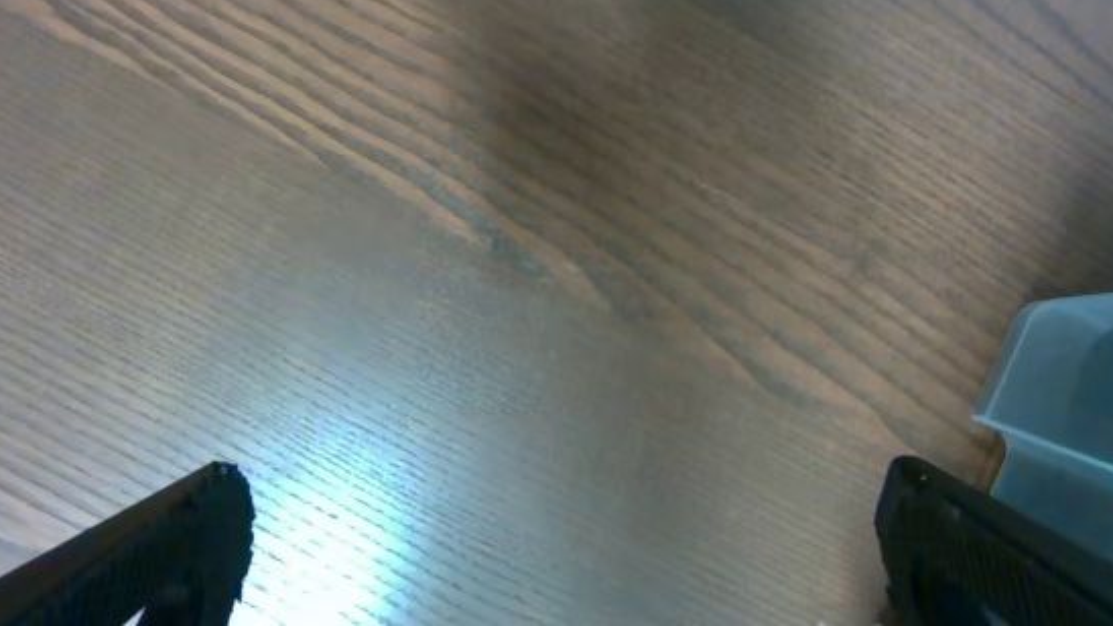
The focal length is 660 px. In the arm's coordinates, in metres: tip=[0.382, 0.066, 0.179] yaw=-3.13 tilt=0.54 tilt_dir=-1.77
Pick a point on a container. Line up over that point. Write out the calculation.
Container: pixel (1095, 401)
Going straight down, the gripper lands at: (493, 370)
Gap right in the image ~ 0.211 m
Gap up in the image ~ -0.003 m
Image right, in the arm's axes = (cos(yaw), sin(yaw)) = (cos(-3.13), sin(-3.13)) = (-1.000, -0.012)
Image up, in the arm's axes = (-sin(yaw), cos(yaw)) = (0.012, -1.000)
Move = gap right * image right + gap up * image up = 0.211 * (-1.000, -0.012) + (-0.003) * (0.012, -1.000) = (-0.211, 0.000) m
Goal = tip + move = (0.382, 0.066) + (-0.211, 0.000) = (0.171, 0.066) m
Distance to move = sqrt((-0.211)**2 + 0.000**2) = 0.211 m
Lined up to begin with (within 0.02 m)? 0.211 >= 0.02, so no
